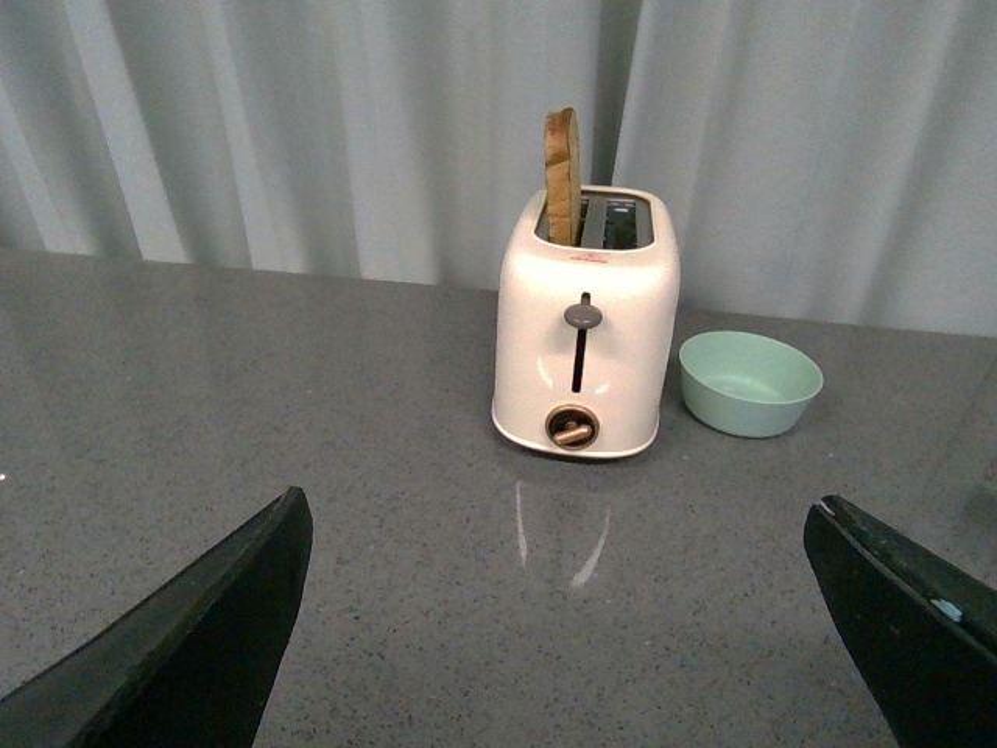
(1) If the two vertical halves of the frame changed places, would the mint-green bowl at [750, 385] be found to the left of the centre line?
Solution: Yes.
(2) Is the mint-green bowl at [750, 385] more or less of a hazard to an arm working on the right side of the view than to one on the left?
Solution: More.
